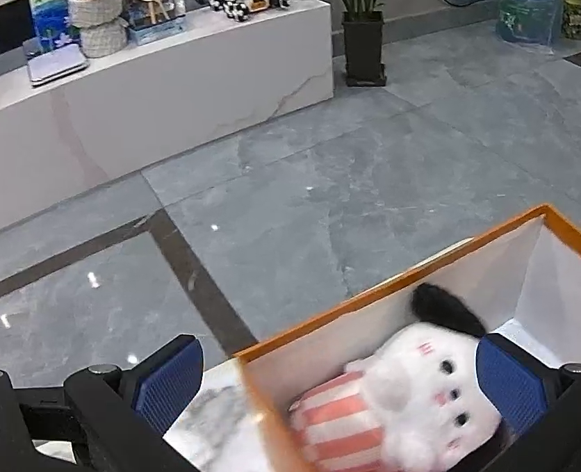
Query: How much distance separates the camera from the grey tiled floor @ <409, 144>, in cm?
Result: 130.7 centimetres
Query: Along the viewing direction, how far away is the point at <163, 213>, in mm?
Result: 1175 millimetres
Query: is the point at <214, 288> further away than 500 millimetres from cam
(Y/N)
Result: Y
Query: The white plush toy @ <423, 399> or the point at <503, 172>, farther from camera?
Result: The point at <503, 172>
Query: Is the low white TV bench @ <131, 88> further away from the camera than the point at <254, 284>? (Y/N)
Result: Y
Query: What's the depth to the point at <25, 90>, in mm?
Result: 1092 millimetres
